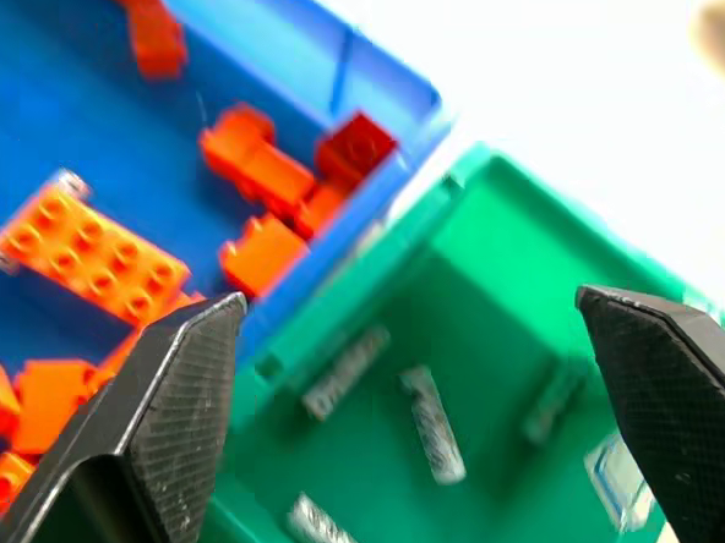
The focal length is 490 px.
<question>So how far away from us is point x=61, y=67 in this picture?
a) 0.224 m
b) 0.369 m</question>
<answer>a)</answer>
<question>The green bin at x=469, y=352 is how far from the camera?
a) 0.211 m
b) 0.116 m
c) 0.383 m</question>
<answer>a)</answer>
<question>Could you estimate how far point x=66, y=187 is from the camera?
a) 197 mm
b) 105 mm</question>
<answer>a)</answer>
